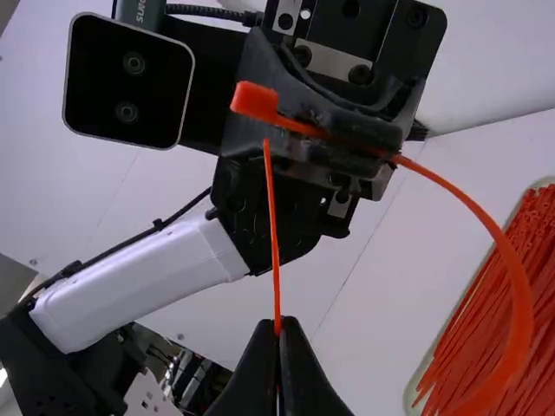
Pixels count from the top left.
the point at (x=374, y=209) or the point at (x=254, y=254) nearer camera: The point at (x=254, y=254)
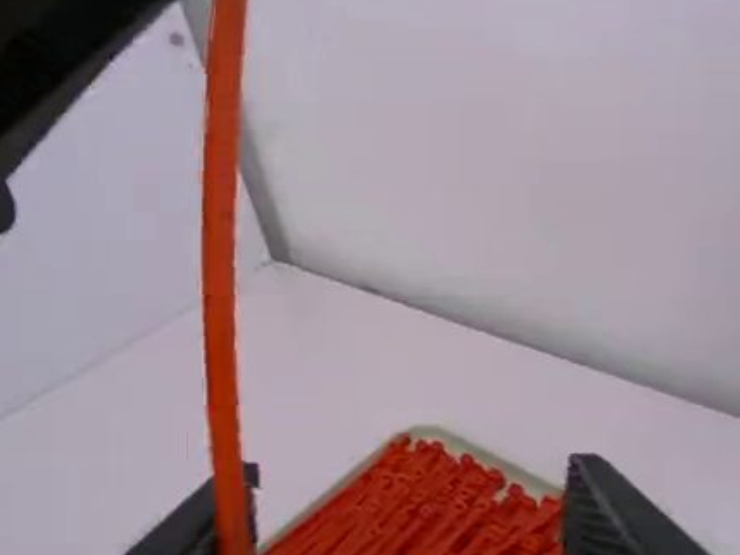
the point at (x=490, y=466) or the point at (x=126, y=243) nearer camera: The point at (x=490, y=466)
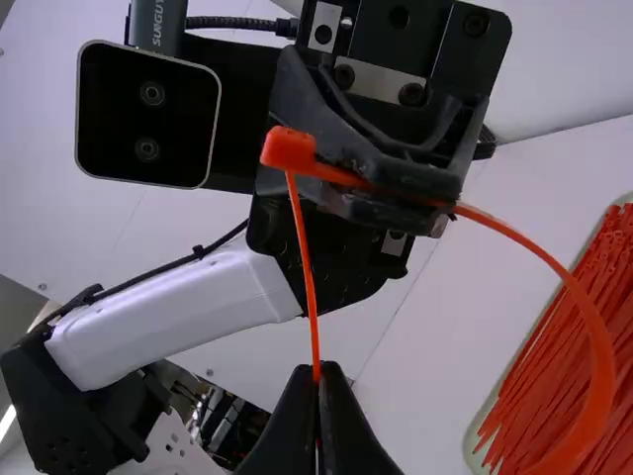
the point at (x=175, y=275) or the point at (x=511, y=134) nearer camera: The point at (x=175, y=275)
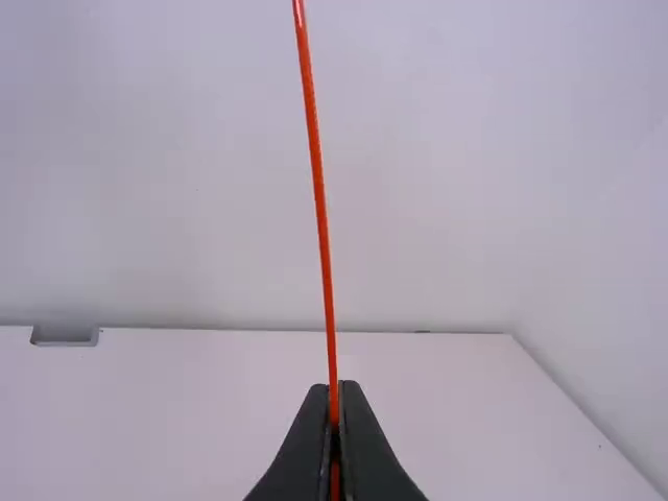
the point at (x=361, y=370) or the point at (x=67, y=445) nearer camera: The point at (x=67, y=445)
